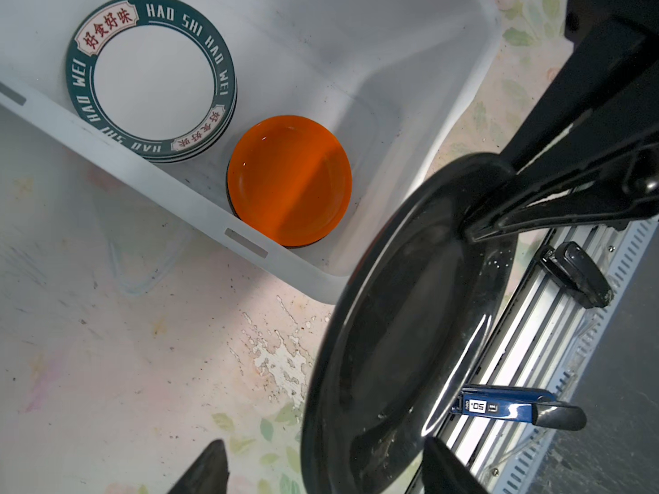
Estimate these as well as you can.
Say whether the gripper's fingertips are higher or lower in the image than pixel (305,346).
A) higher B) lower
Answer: B
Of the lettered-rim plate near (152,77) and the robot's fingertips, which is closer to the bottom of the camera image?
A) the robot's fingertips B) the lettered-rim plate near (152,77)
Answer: A
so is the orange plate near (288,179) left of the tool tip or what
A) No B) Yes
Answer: B
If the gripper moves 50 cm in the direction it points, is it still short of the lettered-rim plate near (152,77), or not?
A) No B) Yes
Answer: A
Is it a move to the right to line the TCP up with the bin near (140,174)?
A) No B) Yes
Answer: A
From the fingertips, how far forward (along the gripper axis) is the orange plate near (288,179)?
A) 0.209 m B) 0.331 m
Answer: B
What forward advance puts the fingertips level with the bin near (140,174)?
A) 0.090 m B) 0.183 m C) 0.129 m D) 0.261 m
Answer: B
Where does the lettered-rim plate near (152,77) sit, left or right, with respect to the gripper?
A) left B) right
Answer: A
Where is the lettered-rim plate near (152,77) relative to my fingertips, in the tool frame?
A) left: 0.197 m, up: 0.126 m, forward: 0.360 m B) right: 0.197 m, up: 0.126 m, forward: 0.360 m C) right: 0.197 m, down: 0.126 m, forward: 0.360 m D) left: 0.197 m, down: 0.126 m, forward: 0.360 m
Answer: A
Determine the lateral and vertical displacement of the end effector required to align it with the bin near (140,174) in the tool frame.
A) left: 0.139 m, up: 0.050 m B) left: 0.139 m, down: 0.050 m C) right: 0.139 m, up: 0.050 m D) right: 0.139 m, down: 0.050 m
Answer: A
